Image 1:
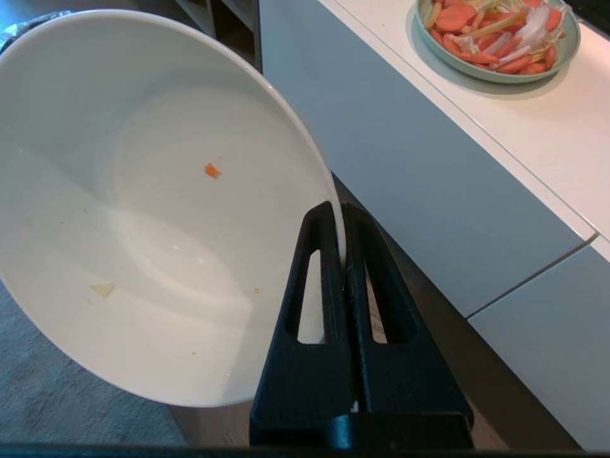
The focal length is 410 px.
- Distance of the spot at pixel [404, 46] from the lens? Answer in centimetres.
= 50.1
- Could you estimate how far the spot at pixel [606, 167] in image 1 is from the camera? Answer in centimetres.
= 44.1
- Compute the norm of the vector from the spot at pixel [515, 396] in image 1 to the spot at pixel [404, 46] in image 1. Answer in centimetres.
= 60.1
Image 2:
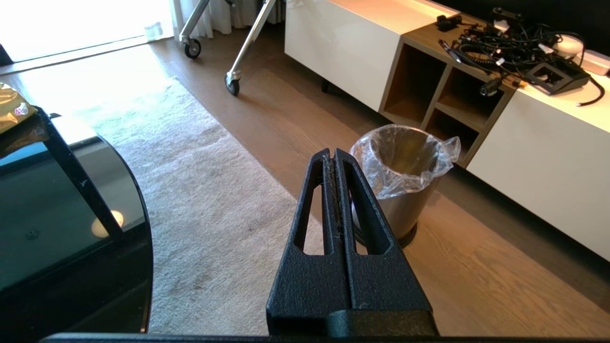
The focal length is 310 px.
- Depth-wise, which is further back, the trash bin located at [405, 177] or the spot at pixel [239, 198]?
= spot at pixel [239, 198]
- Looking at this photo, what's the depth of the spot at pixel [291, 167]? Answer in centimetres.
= 113.2
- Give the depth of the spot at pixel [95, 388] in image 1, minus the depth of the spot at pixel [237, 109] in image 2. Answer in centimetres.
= -67.7
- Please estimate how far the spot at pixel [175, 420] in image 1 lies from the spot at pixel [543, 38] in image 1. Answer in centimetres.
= 74.2
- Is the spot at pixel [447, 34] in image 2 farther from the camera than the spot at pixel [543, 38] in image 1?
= Yes.
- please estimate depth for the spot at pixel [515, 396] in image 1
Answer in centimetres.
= 70.0
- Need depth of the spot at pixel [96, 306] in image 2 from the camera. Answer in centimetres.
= 32.5
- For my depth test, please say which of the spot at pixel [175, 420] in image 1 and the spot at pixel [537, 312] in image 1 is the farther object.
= spot at pixel [175, 420] in image 1
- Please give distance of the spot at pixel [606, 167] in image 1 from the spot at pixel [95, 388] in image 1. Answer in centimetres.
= 78.8
